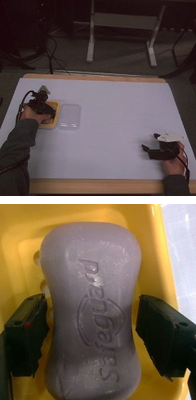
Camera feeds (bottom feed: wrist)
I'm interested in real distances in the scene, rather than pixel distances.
distance from the spot at <142, 226> to the spot at <190, 287> is roughly 0.067 m
The purple soap bar at <90, 310> and the spot at <190, 287> differ in depth, and the closer of them is the purple soap bar at <90, 310>.
From the lens, the spot at <167, 232> is about 0.130 m away.
The depth at the spot at <177, 271> is 0.134 m.
Ranking the spot at <142, 226> and the spot at <75, 257> by depth, the farther comes out as the spot at <142, 226>.
The spot at <160, 219> sits 0.091 m from the camera.
